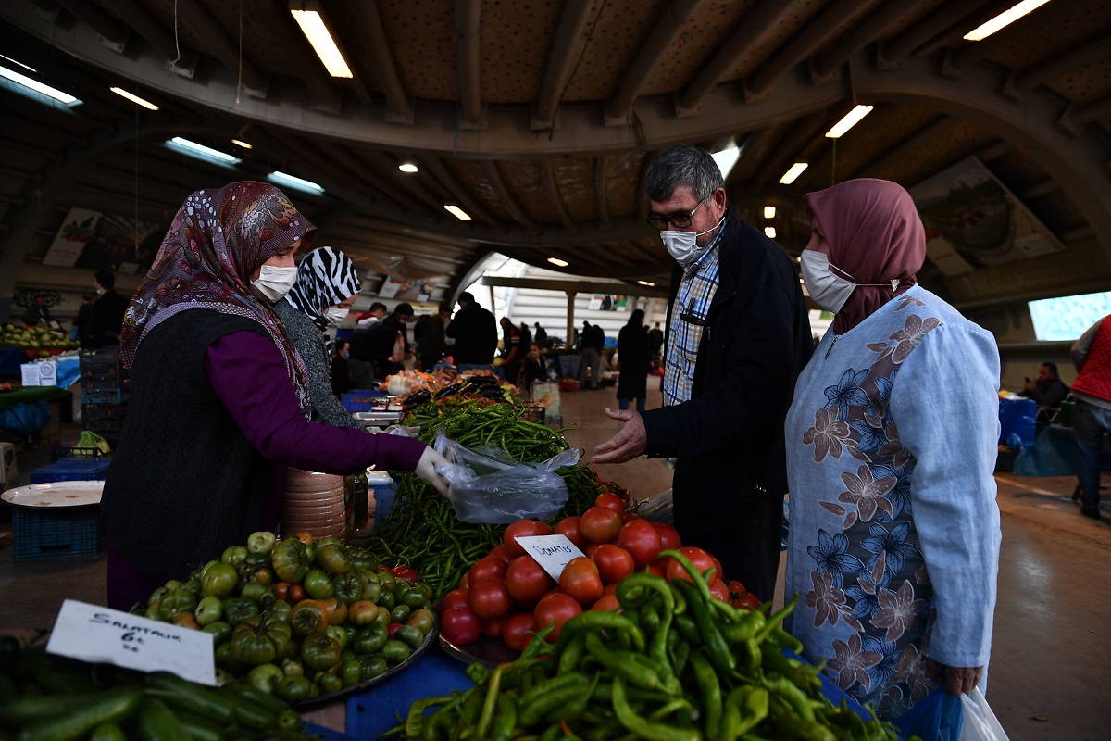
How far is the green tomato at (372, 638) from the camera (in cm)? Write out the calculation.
Edge pixels: (354, 638), (387, 638)
Real span ≈ 7.8 cm
Span in pixels = 387 − 354 = 33 px
Focal length ≈ 640 px
Distance = focal length × real span ÷ span in pixels = 640 × 7.8 ÷ 33 = 151.3 cm
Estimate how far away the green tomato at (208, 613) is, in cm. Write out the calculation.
Edge pixels: (206, 596), (206, 626)
Real span ≈ 6.3 cm
Span in pixels = 626 − 596 = 30 px
Distance = focal length × real span ÷ span in pixels = 640 × 6.3 ÷ 30 = 134.4 cm
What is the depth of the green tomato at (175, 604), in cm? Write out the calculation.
Edge pixels: (158, 611), (196, 595)
Real span ≈ 8.8 cm
Span in pixels = √((196 − 158)² + (611 − 595)²) = 41 px
Distance = focal length × real span ÷ span in pixels = 640 × 8.8 ÷ 41 = 137.4 cm
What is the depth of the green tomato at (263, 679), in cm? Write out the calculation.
Edge pixels: (248, 672), (275, 690)
Real span ≈ 6.4 cm
Span in pixels = √((275 − 248)² + (690 − 672)²) = 32 px
Distance = focal length × real span ÷ span in pixels = 640 × 6.4 ÷ 32 = 128.0 cm
